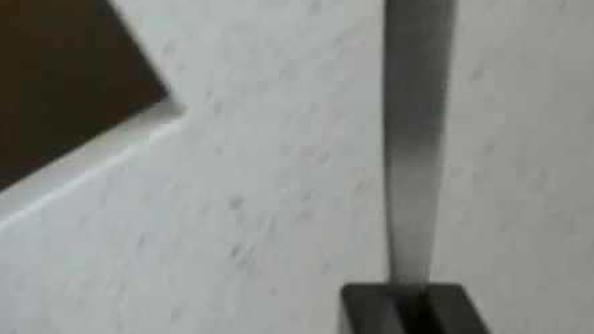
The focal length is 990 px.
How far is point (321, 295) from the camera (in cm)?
36.1
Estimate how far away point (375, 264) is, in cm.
35.7
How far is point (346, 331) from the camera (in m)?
0.155
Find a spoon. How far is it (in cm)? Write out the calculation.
Location: (423, 27)
Edges: (383, 45), (451, 50)
Span in pixels = √((451 - 383)² + (50 - 45)²) = 68 px
True span ≈ 1.3 cm
Depth = focal length × true span / span in pixels = 990 × 1.3 / 68 = 18.9 cm
